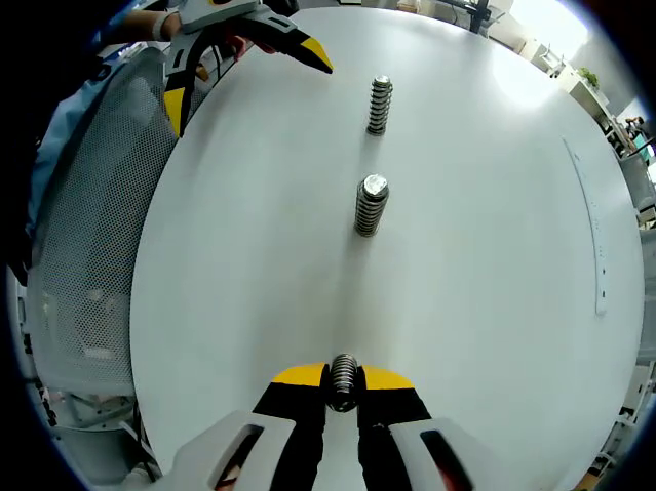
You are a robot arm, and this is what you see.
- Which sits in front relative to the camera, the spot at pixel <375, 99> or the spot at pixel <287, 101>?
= spot at pixel <375, 99>
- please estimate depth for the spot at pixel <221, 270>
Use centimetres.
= 15.6
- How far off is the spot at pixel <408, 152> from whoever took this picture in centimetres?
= 16.6
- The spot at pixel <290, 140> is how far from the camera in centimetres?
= 17.9
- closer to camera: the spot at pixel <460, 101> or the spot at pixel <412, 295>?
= spot at pixel <412, 295>
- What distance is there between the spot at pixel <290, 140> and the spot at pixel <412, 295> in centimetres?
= 16.4
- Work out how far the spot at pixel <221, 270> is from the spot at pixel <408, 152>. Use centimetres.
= 18.1
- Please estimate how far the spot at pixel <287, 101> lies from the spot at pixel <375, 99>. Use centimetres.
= 10.8
